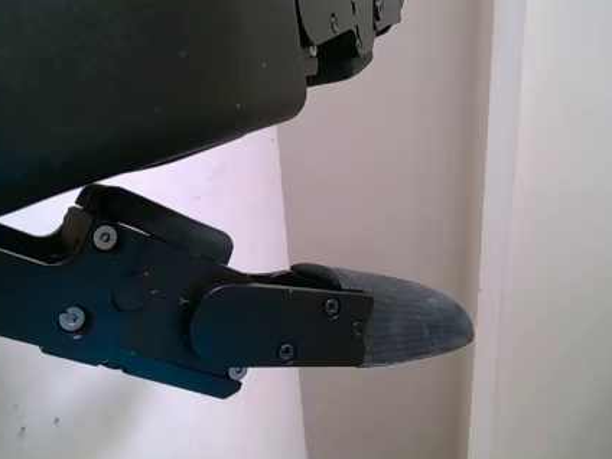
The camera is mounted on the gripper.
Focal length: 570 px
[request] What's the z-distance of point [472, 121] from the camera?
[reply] approximately 0.495 metres
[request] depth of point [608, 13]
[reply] approximately 0.448 metres
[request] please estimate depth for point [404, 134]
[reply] approximately 0.512 metres
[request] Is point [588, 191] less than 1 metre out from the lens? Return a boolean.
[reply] true
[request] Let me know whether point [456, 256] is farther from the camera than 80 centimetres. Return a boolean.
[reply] false
